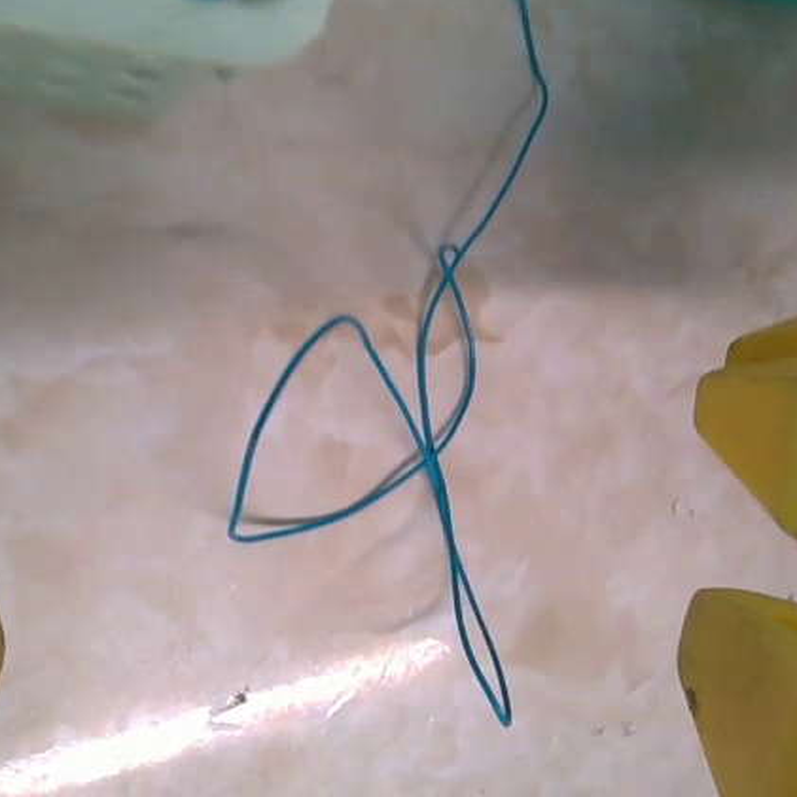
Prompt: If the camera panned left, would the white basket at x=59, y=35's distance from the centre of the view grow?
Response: no

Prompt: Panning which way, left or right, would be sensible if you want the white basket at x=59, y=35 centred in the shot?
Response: left

